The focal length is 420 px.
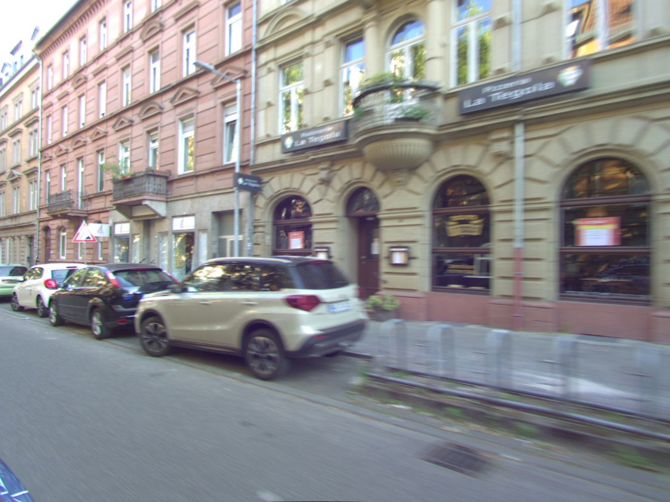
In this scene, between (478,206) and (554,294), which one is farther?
(478,206)

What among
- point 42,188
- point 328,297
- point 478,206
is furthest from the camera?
point 42,188

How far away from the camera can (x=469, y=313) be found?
9.17 m

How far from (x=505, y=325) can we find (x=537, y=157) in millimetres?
3281

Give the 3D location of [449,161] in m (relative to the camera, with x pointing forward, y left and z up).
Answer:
(9.41, -2.54, 1.93)

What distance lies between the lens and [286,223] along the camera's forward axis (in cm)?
1315

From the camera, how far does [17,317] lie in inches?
461

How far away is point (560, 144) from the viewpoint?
8.04 m

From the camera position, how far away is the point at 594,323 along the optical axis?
307 inches

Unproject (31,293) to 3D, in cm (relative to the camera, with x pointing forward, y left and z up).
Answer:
(1163, 870, -120)

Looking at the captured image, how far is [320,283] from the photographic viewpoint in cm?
550

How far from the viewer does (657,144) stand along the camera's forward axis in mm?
7160

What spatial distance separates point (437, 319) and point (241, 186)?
273 inches

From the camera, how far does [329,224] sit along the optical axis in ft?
37.9

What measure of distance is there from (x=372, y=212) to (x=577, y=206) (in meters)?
4.67

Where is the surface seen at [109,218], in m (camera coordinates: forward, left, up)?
(20.26, 11.22, 1.57)

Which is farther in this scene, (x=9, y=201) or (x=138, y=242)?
(x=9, y=201)

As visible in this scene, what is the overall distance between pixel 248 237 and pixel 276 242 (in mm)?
935

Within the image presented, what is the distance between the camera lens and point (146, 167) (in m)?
18.3

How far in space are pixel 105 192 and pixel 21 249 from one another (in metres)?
14.2

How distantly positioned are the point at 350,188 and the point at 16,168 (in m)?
31.2

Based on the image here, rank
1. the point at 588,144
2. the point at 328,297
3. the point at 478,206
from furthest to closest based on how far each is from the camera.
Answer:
the point at 478,206
the point at 588,144
the point at 328,297

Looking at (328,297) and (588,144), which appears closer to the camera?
(328,297)
